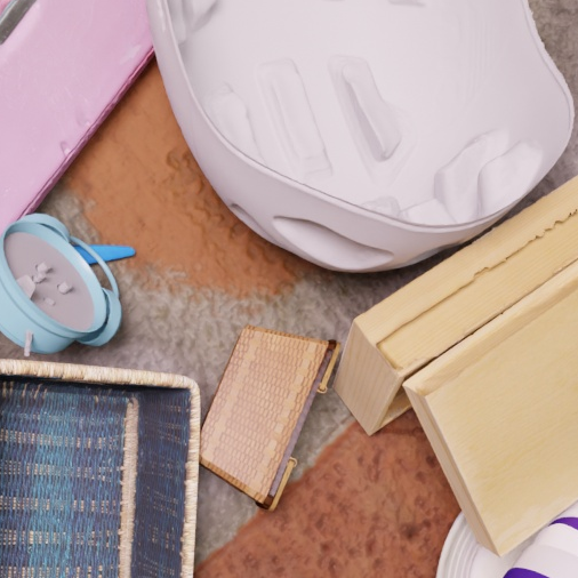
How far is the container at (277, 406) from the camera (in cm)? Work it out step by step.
Edges: (323, 339), (257, 504)
True size ≈ 11.3 cm
Apparent size = √((323 - 257)² + (504 - 339)²) = 178 px
Focal length ≈ 1050 px
Depth = focal length · true size / apparent size = 1050 · 11.3 / 178 = 66.7 cm
